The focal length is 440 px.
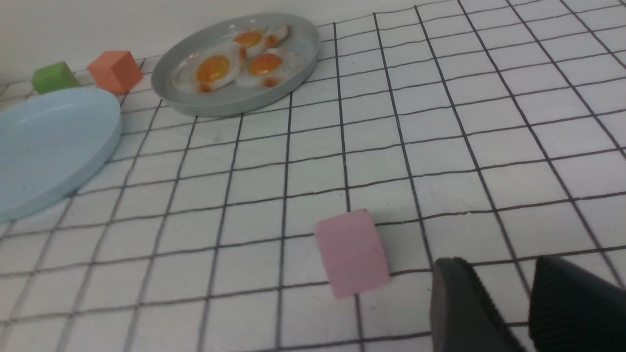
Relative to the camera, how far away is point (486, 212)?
292mm

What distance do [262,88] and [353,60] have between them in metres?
0.099

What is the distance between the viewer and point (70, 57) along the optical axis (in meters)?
0.582

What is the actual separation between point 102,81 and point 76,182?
0.543 ft

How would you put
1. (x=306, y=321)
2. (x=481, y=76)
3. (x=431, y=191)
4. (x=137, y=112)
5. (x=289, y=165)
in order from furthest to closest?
(x=137, y=112) → (x=481, y=76) → (x=289, y=165) → (x=431, y=191) → (x=306, y=321)

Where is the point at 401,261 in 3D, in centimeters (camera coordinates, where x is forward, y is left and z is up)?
(27.8, -4.9, -4.8)

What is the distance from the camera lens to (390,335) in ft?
0.805

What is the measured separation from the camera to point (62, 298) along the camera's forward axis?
31.3 cm

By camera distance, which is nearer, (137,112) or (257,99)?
(257,99)

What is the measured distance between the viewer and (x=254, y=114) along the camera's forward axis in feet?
1.409

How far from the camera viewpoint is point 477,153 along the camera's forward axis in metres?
0.332

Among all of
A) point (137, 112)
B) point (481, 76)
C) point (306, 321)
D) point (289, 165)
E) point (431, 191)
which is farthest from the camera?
point (137, 112)

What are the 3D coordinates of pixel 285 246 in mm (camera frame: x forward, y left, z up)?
(305, 26, -43)

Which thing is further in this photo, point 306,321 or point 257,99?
point 257,99

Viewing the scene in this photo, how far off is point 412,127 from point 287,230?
0.139 metres

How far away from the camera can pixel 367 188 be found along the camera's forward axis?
1.076 feet

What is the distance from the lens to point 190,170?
15.21 inches

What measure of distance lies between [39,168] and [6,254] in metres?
0.103

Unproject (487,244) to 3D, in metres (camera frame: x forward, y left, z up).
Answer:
(0.274, -0.102, -0.037)

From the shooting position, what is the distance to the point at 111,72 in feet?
1.608

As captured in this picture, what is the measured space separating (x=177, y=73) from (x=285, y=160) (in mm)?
212

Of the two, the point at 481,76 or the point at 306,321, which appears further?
the point at 481,76

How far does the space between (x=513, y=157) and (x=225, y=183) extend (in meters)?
0.223
